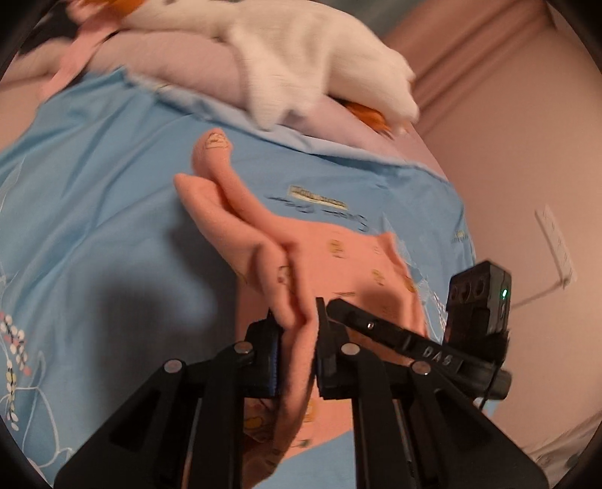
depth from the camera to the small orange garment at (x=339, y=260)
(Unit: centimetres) It's 27.0 cm away.
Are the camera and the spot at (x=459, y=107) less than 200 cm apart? Yes.
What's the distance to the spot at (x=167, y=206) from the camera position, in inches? That's 7.2 in.
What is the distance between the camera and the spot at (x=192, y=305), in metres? Close to 0.162 m.
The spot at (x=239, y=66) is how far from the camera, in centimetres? Its depth is about 26.5 cm.
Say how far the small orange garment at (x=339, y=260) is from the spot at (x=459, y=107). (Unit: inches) I get 62.0 in.
